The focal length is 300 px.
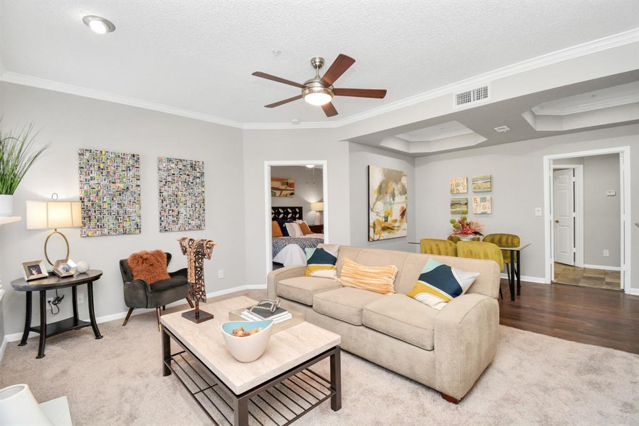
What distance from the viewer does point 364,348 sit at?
245 cm

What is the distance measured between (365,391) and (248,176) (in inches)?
143

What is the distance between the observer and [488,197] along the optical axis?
5.54 m

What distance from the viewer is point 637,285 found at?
4.25 meters

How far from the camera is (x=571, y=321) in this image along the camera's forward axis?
3328 mm

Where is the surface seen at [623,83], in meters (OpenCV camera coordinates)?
(2.78, -1.19, 2.78)

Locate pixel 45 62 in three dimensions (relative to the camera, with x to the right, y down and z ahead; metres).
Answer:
(-2.52, -1.38, 2.80)

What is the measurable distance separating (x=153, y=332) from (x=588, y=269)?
25.0 feet

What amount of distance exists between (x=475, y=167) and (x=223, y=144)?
451 centimetres

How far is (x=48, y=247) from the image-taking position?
320 centimetres

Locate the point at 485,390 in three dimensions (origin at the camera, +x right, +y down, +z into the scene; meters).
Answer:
(1.15, 1.23, 2.10)

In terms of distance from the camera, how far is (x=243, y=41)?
99.4 inches

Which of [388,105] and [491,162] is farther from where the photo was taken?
[491,162]

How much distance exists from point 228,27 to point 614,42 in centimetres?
317

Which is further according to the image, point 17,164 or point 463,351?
point 17,164

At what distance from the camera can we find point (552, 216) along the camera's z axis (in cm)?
504

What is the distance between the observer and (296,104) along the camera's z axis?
157 inches

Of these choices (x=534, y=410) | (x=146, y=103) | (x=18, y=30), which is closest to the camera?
(x=534, y=410)

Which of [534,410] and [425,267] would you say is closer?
[534,410]

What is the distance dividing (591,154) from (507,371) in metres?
3.96

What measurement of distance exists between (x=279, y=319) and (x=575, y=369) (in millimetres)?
2309

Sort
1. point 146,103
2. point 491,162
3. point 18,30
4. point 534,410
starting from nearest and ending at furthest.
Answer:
point 534,410
point 18,30
point 146,103
point 491,162

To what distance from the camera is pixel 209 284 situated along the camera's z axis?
446cm
